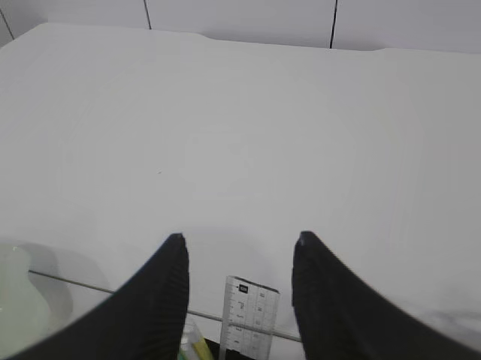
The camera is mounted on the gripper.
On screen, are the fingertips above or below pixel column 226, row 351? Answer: above
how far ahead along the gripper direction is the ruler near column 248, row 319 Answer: about 6.0 cm
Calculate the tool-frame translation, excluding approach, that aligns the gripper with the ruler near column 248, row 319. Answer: 0.7 cm right; 9.8 cm down
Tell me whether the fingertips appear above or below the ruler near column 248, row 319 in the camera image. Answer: above
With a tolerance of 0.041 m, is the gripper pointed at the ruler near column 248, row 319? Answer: no
